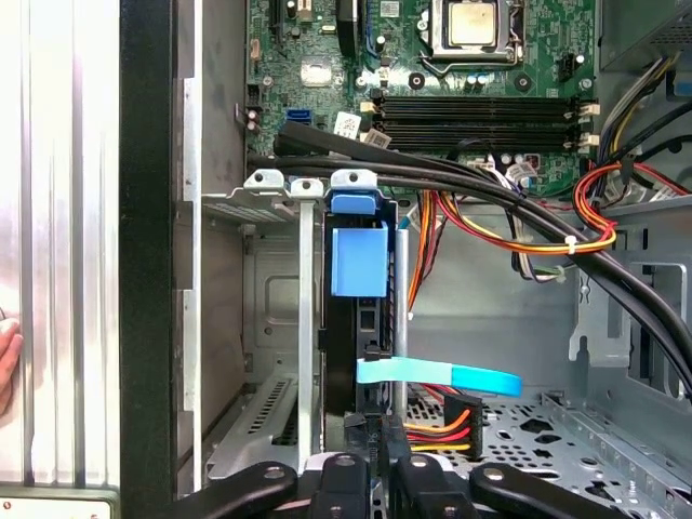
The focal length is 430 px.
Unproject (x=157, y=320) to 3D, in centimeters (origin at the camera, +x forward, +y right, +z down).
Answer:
(14.8, -6.6, 1.9)

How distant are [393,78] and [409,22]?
4.2cm

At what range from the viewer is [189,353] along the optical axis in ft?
0.51

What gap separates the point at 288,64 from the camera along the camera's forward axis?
0.991ft

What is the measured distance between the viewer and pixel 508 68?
0.30 m

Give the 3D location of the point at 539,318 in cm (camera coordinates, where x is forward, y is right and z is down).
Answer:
(31.9, 14.4, 4.0)

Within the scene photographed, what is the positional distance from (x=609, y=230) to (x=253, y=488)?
220 millimetres

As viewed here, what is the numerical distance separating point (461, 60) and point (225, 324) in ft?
0.79

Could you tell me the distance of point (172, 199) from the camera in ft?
0.49

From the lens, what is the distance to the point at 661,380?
0.29m

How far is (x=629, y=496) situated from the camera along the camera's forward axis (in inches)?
7.57

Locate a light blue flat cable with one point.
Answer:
[454, 378]

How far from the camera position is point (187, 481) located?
6.15 inches

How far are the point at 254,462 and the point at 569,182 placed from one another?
0.886 feet

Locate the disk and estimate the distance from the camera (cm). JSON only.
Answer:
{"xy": [364, 336], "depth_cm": 16.8}

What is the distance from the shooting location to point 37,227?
0.32 metres

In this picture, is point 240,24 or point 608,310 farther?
point 240,24

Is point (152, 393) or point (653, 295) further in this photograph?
point (653, 295)

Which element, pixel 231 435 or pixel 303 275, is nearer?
pixel 303 275
